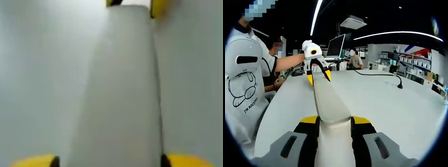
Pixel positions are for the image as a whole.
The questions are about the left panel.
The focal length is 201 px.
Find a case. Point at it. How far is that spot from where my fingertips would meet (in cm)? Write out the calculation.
Where the fingertips would meet: pixel (108, 146), depth ~ 12.4 cm
Case: pixel (116, 115), depth ~ 13.7 cm
Forward = object depth - fingertip depth = 13.7 - 12.4 = 1.3 cm
Right of the fingertips ~ 0.5 cm
Down from the fingertips ~ -1.8 cm
Straight-line distance = sqrt(forward**2 + right**2 + down**2) = sqrt(1.3**2 + 0.5**2 + (-1.8)**2) = 2.3 cm
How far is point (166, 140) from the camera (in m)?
0.146
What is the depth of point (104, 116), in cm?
13.7
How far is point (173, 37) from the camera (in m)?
0.239
